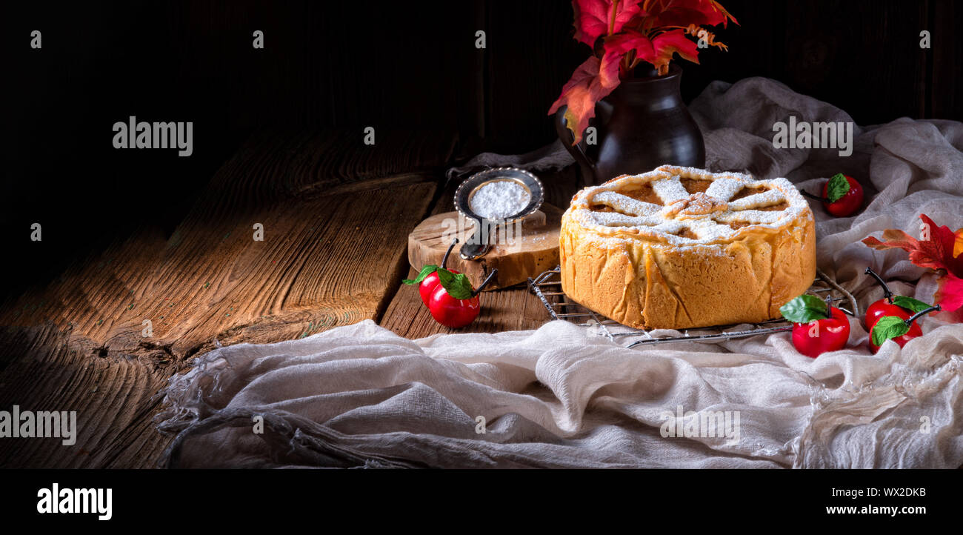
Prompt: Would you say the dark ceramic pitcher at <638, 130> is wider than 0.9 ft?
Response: no

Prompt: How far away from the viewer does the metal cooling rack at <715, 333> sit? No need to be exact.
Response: 4 ft

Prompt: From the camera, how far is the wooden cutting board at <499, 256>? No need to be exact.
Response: 5 ft

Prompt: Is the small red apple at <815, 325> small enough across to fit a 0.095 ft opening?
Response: no

